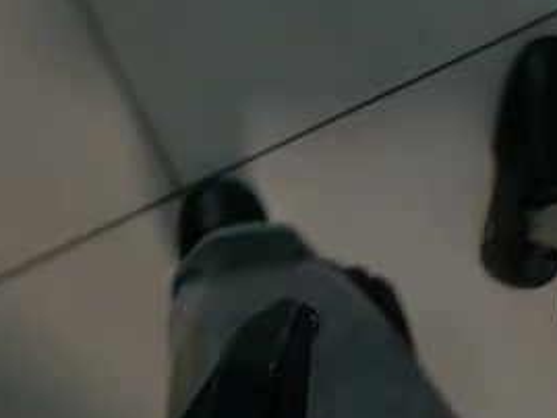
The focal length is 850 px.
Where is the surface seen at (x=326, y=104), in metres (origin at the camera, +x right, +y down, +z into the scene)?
(0.035, -0.074, 0.600)

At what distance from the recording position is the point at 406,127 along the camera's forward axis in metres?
0.613

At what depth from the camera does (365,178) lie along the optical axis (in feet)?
2.026

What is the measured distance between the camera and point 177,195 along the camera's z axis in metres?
0.602

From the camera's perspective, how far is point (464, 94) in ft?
2.017

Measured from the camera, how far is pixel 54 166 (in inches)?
23.03

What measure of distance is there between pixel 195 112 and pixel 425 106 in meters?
0.165

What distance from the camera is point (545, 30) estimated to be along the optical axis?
0.613m

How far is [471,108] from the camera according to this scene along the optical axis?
61.8cm

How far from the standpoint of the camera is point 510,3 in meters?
0.605

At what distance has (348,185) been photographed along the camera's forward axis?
616 mm

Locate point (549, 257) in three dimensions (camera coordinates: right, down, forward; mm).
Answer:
(203, 36, 616)

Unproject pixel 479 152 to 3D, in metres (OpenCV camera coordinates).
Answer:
(0.152, -0.043, 0.627)
